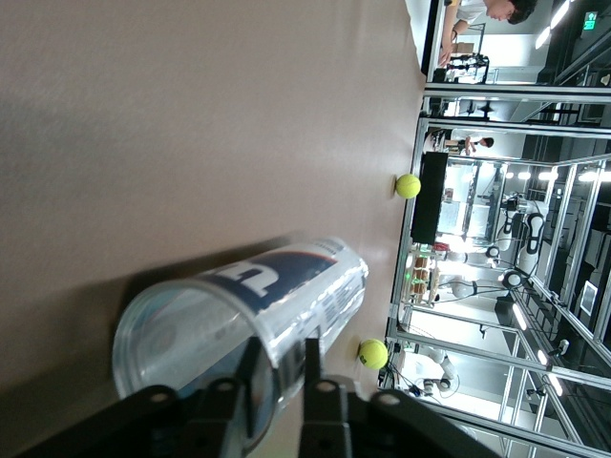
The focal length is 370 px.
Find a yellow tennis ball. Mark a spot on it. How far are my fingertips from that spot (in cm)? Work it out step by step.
Where the fingertips would meet: pixel (285, 372), depth ≈ 16.4 cm
Yellow tennis ball: pixel (372, 350), depth ≈ 83.9 cm
Ahead = object depth − fingertip depth = 83.9 − 16.4 = 67.5 cm
Right of the fingertips ≈ 15.6 cm
Down from the fingertips ≈ 20.5 cm
Distance = √(ahead² + right² + down²) = √(67.5² + 15.6² + 20.5²) = 72.2 cm
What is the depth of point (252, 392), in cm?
13.4
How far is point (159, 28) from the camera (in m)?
0.15
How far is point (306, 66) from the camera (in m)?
0.30
